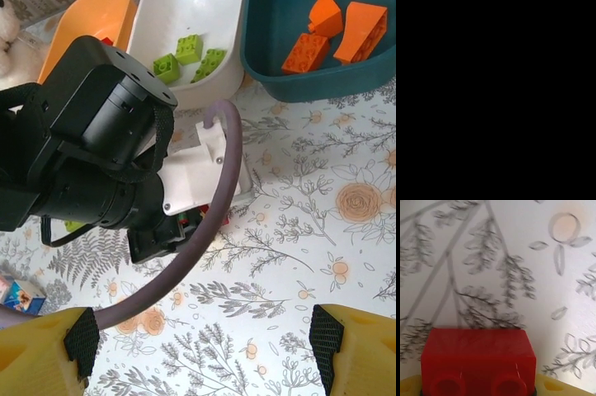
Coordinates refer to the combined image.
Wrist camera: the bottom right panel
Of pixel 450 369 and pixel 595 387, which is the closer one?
pixel 450 369

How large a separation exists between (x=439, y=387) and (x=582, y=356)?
51mm

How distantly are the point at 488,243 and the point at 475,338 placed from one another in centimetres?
3.0

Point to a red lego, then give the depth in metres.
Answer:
[477,360], 0.073 metres

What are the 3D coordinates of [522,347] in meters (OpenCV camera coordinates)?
(0.007, 0.015, 0.079)

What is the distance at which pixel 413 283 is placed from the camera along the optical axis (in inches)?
3.36

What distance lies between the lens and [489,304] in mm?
89

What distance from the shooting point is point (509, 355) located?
0.075m

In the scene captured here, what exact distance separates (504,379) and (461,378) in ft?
0.038

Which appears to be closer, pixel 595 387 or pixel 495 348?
pixel 495 348

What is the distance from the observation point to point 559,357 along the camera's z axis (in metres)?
0.096

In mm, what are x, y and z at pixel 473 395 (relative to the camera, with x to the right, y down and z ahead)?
(-7, 27, 75)

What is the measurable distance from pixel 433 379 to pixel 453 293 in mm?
28

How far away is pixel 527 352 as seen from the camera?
0.076m

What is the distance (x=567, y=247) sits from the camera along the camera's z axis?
0.085 m

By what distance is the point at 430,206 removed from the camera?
79 mm

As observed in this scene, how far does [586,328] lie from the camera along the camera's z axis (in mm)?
93
